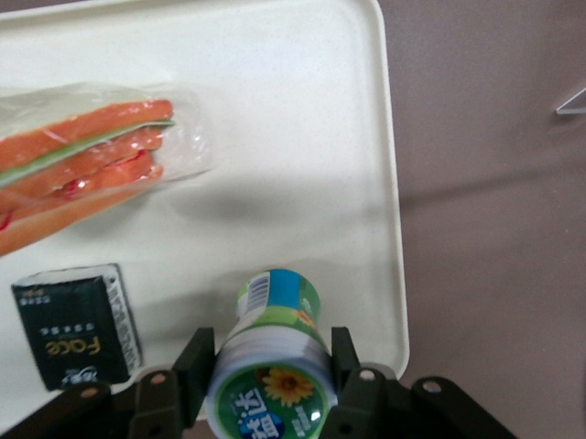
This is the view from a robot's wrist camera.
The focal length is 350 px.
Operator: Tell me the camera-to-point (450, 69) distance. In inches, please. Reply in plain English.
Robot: Point (450, 69) is at a depth of 8.1 inches.
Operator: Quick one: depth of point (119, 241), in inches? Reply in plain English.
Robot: In this image, the depth of point (119, 241) is roughly 8.9 inches.
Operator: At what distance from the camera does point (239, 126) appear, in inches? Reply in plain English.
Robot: Point (239, 126) sits 8.3 inches from the camera.
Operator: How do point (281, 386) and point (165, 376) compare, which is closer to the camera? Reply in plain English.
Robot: Of point (281, 386) and point (165, 376), the shallower in depth is point (165, 376).
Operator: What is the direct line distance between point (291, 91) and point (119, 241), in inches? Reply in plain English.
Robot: As the crow flies, point (291, 91) to point (119, 241) is 5.7 inches.
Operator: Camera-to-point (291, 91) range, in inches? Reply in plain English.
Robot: Looking through the camera, point (291, 91) is about 8.1 inches away.
